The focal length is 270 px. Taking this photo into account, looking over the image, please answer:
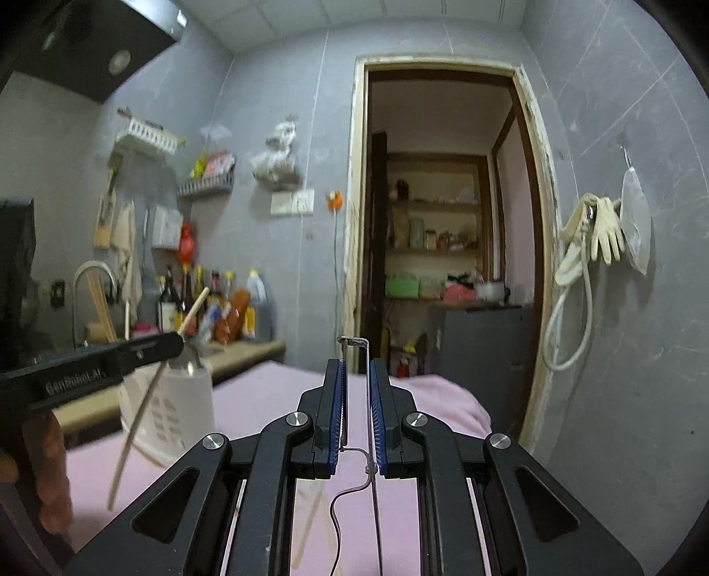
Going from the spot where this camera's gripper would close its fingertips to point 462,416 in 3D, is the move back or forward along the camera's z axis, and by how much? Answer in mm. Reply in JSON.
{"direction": "forward", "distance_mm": 242}

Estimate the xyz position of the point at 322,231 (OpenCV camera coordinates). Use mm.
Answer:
(-101, -221, 921)

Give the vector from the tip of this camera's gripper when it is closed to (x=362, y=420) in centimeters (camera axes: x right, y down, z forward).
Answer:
(1.6, 16.2, 27.5)

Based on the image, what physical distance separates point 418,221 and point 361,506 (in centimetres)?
213.9

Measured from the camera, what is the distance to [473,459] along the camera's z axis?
0.210ft

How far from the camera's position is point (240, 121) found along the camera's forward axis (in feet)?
3.285

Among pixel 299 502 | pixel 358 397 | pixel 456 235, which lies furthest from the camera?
pixel 456 235

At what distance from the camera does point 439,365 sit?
3.948 feet

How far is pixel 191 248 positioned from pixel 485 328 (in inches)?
52.52

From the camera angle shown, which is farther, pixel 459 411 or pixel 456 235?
pixel 456 235

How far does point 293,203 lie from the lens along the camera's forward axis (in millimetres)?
935

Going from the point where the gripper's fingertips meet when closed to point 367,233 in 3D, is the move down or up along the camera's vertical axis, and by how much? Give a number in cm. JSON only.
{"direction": "up", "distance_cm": 27.1}

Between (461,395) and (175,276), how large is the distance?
3.458 feet

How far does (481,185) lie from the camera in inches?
74.17

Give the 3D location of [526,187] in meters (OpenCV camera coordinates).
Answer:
(0.984, -0.614, 1.219)

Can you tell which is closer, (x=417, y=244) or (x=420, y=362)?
(x=420, y=362)

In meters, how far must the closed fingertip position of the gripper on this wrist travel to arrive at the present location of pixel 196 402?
0.192

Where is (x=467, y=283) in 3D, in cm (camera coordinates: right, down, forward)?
(86.5, -9.1, 190.7)

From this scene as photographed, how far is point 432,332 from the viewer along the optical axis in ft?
4.735

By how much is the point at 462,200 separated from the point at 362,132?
1.405 meters

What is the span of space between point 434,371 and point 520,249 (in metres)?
0.907

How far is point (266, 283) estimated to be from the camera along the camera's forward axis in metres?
0.969

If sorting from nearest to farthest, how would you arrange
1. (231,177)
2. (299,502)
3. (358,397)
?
1. (299,502)
2. (358,397)
3. (231,177)

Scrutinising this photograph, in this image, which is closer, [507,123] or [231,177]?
[231,177]

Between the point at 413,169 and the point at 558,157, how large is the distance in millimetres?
1568

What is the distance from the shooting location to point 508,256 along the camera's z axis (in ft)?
5.379

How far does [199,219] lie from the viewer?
1.053 metres
